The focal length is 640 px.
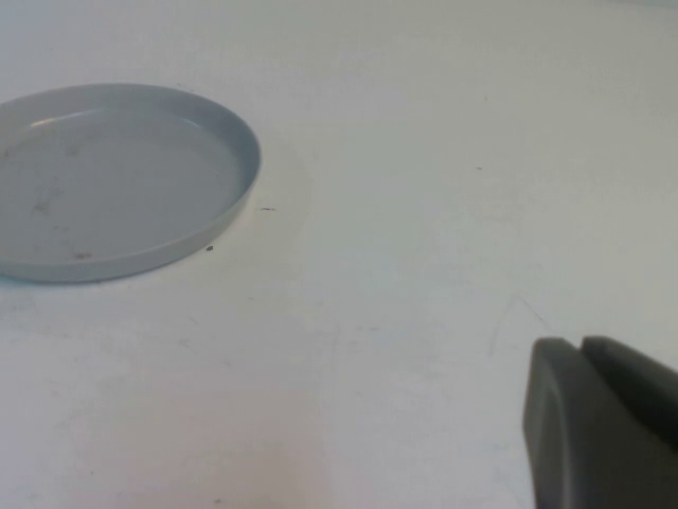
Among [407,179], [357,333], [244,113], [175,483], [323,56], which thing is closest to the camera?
[175,483]

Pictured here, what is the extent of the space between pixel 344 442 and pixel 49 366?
0.434 ft

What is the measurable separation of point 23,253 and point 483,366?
0.769ft

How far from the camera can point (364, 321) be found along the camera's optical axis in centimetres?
30.6

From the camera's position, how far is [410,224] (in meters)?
0.365

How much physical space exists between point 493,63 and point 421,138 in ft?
0.480

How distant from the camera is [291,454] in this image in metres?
0.251

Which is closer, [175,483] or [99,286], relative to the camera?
[175,483]

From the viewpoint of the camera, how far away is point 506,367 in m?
0.288

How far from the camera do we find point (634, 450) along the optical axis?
0.271 feet

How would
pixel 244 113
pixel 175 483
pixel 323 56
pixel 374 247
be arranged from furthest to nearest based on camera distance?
pixel 323 56 > pixel 244 113 > pixel 374 247 > pixel 175 483

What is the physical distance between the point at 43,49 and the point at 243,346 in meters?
0.365

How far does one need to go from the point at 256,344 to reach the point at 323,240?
0.082 m

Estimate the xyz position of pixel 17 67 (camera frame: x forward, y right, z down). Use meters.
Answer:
(0.493, -0.243, -0.153)

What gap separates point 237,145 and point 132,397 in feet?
0.625

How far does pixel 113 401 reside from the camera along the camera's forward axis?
0.267 m

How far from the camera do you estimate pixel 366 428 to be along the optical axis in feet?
0.856

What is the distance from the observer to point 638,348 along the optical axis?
300mm

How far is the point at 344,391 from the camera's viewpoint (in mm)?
275

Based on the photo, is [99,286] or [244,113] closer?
[99,286]

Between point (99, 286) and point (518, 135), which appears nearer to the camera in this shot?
point (99, 286)

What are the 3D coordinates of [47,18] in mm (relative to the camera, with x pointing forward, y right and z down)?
(568, -254, -219)

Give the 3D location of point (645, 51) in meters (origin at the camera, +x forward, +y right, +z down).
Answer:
(0.566, 0.270, -0.189)
